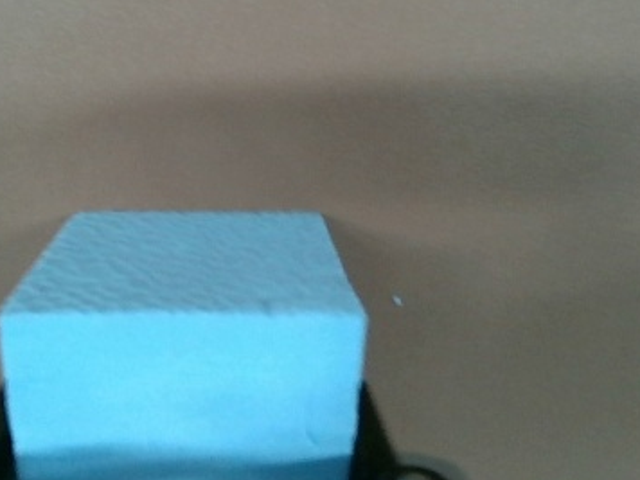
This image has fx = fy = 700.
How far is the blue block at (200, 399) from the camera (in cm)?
11.7
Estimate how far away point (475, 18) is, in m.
0.161
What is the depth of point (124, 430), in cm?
11.5
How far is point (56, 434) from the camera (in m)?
0.115
